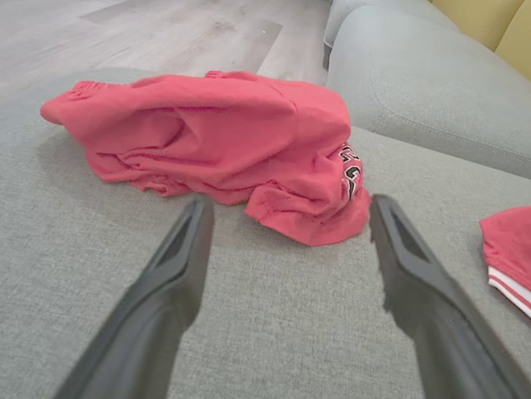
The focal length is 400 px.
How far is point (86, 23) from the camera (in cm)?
154.0
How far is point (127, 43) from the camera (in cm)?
147.8
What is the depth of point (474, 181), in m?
0.423
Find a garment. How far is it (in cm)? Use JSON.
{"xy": [228, 134], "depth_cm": 25.8}
